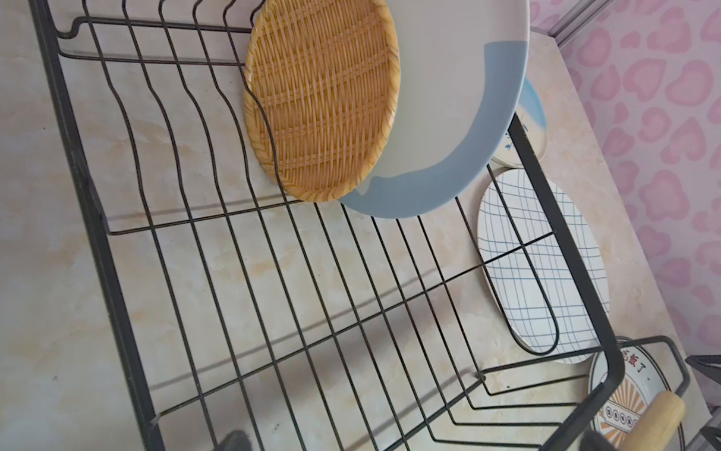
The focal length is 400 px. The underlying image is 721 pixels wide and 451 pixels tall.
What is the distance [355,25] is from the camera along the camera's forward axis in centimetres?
31.2

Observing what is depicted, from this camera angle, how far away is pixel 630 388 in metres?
0.52

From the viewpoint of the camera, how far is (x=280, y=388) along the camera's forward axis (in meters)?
0.33

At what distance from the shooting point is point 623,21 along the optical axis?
70.6cm

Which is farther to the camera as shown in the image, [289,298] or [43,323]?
[289,298]

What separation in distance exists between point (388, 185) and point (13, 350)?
0.27 m

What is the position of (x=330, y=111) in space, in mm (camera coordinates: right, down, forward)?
(-23, -90, 344)

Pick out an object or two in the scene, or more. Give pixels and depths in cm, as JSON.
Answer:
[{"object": "colour-blocked plate", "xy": [460, 30], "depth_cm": 27.4}, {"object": "woven-look plate", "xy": [326, 79], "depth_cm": 34.3}]

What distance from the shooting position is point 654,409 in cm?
22.9

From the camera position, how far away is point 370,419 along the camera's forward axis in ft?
1.15

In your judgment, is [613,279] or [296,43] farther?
[613,279]

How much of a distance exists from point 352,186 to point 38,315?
0.720 feet

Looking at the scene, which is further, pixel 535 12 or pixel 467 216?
pixel 535 12

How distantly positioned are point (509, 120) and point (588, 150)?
21.18 inches

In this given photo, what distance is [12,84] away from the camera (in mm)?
328

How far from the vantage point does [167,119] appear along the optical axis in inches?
14.39

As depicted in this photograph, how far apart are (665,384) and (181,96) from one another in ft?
2.39

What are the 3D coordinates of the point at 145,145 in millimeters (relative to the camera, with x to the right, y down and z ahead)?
(-172, -61, 351)
